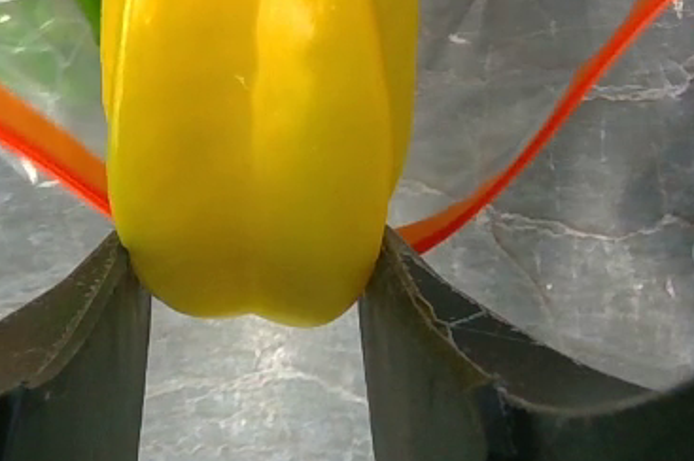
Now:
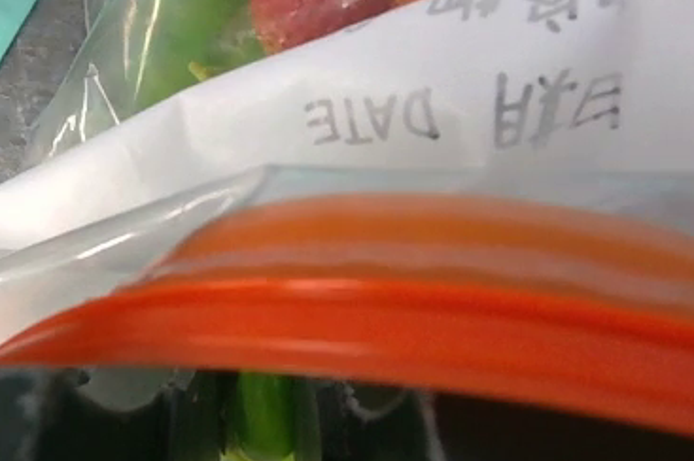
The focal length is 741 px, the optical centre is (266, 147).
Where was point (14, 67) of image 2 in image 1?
out of view
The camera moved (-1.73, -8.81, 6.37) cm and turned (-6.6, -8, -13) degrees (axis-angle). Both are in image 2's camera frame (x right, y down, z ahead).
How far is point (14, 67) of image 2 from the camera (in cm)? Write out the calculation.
In image 1: out of view, so can't triangulate
Depth by eye ≈ 25.9 cm
